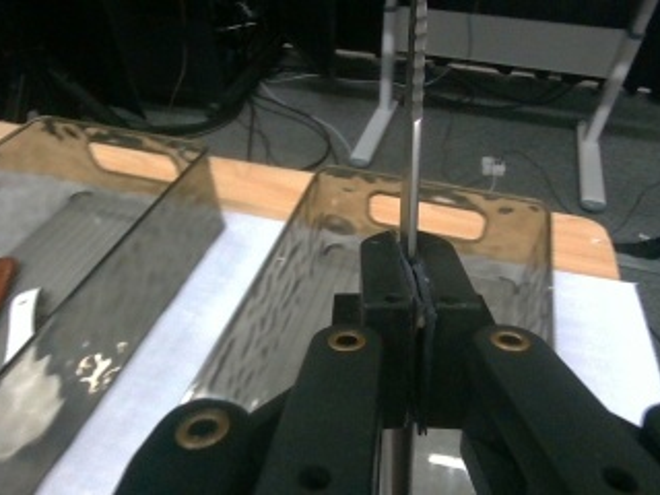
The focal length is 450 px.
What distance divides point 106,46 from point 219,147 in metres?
0.454

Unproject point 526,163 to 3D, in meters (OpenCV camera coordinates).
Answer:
(0.672, -0.285, 1.485)

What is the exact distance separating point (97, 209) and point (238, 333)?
24.3 centimetres

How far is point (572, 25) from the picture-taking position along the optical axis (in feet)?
4.261

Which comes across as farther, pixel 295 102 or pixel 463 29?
pixel 295 102

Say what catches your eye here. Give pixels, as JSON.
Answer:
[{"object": "thin metal utensil", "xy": [415, 124]}]

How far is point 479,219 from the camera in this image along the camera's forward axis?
336 millimetres

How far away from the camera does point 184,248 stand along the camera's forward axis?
32.7 cm

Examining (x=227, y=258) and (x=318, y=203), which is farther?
(x=227, y=258)

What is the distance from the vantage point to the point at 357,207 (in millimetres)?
328

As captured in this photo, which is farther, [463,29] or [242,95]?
[242,95]

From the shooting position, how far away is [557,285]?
32.3 centimetres

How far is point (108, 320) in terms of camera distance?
0.267m

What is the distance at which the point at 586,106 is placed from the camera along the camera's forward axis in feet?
5.712

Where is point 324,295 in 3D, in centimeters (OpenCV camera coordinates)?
(-0.3, 3.5, 32.2)

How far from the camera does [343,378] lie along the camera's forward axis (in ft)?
0.205

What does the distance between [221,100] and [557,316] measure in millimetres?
1620

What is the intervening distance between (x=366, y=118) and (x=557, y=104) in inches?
31.00
